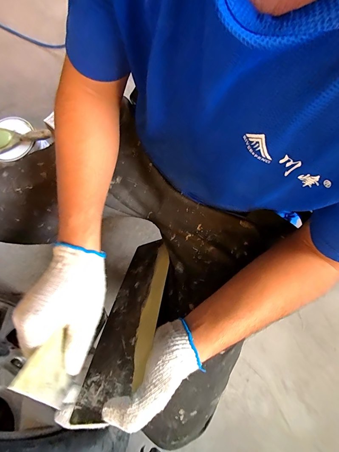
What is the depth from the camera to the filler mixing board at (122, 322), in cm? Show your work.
Edges: (162, 241), (95, 424)
True span across the line of sight ≈ 29.0 cm
Span in the image = √((162 - 95)² + (424 - 241)²) = 195 px
Focal length ≈ 250 px
Depth = focal length × true span / span in the image = 250 × 29.0 / 195 = 37.2 cm
